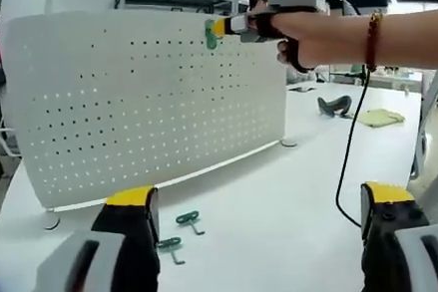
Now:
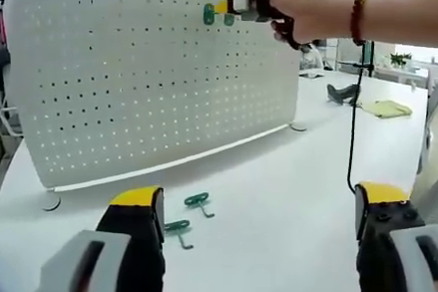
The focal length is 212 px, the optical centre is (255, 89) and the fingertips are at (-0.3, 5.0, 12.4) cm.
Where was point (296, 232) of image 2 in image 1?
[287, 245]
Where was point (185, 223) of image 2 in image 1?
[177, 240]
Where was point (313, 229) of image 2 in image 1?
[304, 242]
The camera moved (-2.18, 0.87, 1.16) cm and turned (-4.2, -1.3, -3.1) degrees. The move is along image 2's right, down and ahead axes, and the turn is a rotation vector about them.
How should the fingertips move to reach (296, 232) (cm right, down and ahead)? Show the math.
Match in image 1: (287, 245)
Lens distortion: too large to triangulate
Estimated depth ≈ 25.8 cm
Right of the camera ≈ 6.1 cm
Down from the camera ≈ 21.3 cm
From the fingertips = (right, down, depth) - fingertips = (6.1, 21.3, 25.8) - (-0.3, 5.0, 12.4) = (6.4, 16.3, 13.4) cm
Would the fingertips close on that exact spot? no
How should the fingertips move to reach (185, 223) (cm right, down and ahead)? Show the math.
Match in image 1: (177, 240)
Lens distortion: too large to triangulate
Estimated depth ≈ 24.9 cm
Right of the camera ≈ -10.2 cm
Down from the camera ≈ 19.4 cm
From the fingertips = (right, down, depth) - fingertips = (-10.2, 19.4, 24.9) - (-0.3, 5.0, 12.4) = (-9.9, 14.4, 12.5) cm
Would the fingertips close on that exact spot? no
